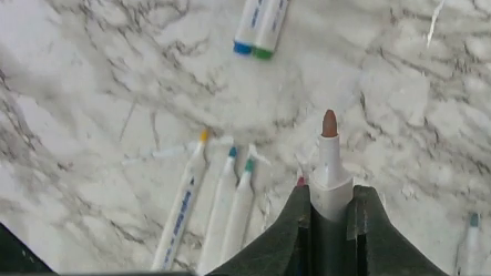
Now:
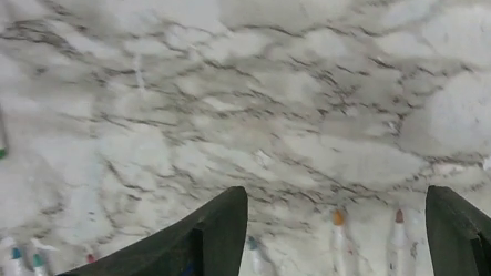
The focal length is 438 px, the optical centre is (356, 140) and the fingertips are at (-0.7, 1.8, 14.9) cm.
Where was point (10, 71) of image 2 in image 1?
out of view
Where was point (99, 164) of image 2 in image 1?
[352, 94]
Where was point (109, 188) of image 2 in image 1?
[350, 120]
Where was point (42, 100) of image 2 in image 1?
[329, 19]
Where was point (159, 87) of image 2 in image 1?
[447, 39]
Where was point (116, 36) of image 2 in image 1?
out of view
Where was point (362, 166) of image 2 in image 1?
out of view
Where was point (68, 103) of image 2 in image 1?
[351, 29]
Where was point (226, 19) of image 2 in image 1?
out of view
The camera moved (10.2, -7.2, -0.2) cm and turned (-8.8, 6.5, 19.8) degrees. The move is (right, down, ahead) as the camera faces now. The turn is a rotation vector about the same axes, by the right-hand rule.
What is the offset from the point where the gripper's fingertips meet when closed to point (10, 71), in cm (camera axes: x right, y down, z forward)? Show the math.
In image 1: out of view, so can't triangulate
Depth: about 23.8 cm
Right of the camera: about -19.1 cm
Down from the camera: about -3.8 cm
Offset = (right, down, depth) - fingertips = (-19.1, -3.8, 23.8) - (-0.7, 1.8, 14.9) = (-18.4, -5.6, 8.9) cm
Between the fingers? no
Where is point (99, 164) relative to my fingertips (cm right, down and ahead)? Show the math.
In image 1: (352, 94)
Lens distortion: small
Without the rotation = (352, 94) rotated by (8.8, -6.5, -19.8) degrees = (274, 38)
Disparity in x = 274 - 99 = 175 px
Pixels from centre = 274 - 356 = -82 px
Depth = (focal length * move right - pixels from centre * move ahead) / disparity = (438 * 10.2 - (-82) * (-0.2)) / 175 = (4467.6 - 16.4) / 175 = 4451.2 / 175 = 25.4 cm
Right of the camera: about -15.1 cm
Down from the camera: about 1.4 cm
Offset = (right, down, depth) - fingertips = (-15.1, 1.4, 25.4) - (-0.7, 1.8, 14.9) = (-14.4, -0.4, 10.5) cm
Between the fingers? no
